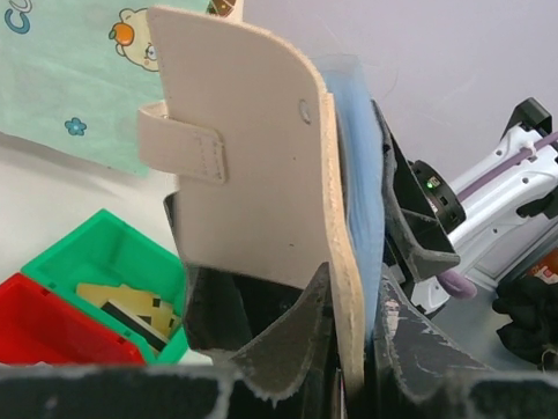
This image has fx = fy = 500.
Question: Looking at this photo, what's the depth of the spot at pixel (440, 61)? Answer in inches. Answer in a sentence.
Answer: In camera coordinates, the spot at pixel (440, 61) has a depth of 30.2 in.

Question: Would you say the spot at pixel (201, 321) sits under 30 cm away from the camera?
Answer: Yes

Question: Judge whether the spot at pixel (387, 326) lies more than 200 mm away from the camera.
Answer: No

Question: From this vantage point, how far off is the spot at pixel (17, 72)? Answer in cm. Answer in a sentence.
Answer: The estimated depth of the spot at pixel (17, 72) from the camera is 62.1 cm.

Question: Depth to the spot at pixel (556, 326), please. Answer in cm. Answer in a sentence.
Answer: The spot at pixel (556, 326) is at a depth of 84.7 cm.

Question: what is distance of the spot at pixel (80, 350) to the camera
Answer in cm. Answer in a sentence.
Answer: Measured from the camera, the spot at pixel (80, 350) is 55.4 cm away.

